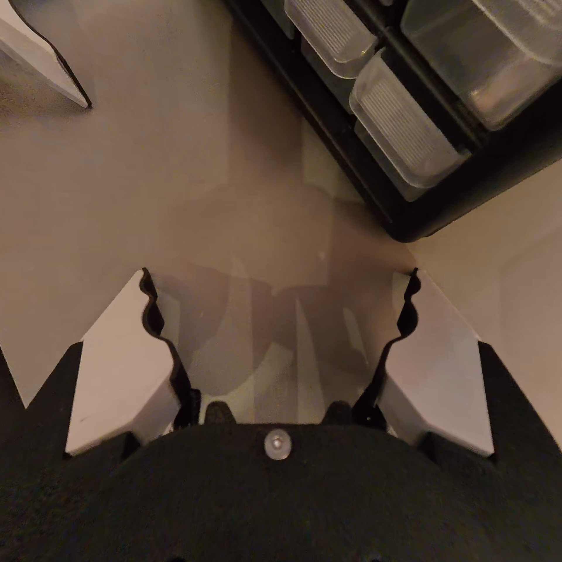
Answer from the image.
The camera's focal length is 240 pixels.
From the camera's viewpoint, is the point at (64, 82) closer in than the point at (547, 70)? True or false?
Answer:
false
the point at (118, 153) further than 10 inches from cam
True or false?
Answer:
false
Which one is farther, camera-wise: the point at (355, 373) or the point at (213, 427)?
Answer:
the point at (355, 373)
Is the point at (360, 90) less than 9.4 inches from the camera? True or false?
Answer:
true
